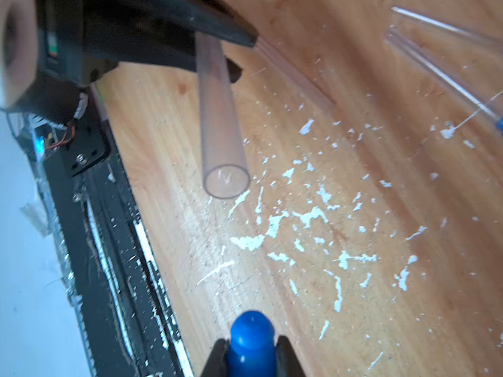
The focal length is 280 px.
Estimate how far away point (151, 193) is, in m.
0.355
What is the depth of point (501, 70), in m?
0.275
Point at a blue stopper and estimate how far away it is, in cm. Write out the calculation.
Position in the image: (251, 355)
Edges: (228, 356), (274, 356)
Apparent span = 274 - 228 = 46 px
Actual span ≈ 1.4 cm
Depth = focal length · actual span / apparent span = 280 · 1.4 / 46 = 8.5 cm
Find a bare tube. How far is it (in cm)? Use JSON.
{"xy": [293, 73], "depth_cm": 33.3}
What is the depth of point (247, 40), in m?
0.147
